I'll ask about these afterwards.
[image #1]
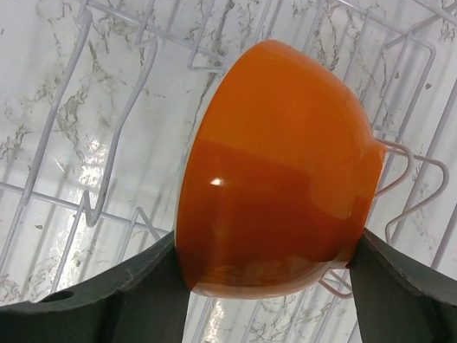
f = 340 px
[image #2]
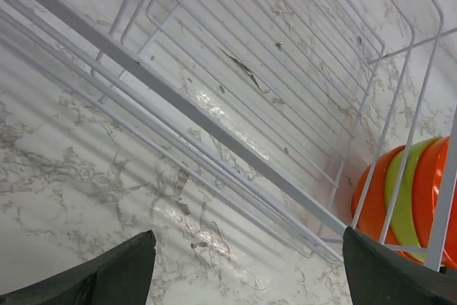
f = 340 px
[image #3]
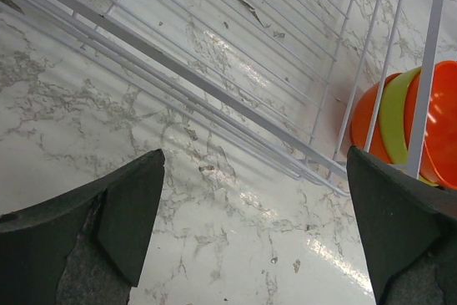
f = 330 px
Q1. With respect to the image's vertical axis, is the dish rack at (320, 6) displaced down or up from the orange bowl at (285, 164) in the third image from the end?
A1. up

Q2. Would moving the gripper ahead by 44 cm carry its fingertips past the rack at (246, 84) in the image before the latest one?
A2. yep

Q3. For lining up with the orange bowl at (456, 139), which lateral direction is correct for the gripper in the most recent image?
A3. right

